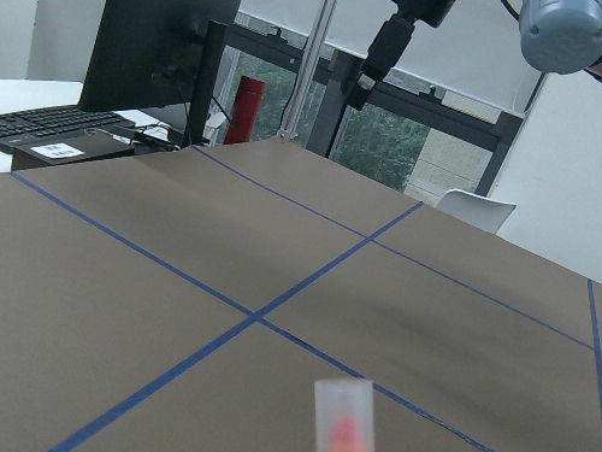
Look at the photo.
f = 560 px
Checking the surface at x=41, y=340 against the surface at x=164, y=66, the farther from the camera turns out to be the surface at x=164, y=66.
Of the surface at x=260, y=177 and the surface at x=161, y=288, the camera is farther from the surface at x=260, y=177.
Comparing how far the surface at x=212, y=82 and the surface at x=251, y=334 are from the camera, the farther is the surface at x=212, y=82.
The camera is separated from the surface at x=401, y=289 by 81.6 cm.
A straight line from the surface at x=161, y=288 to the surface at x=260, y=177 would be 49.7 cm long.
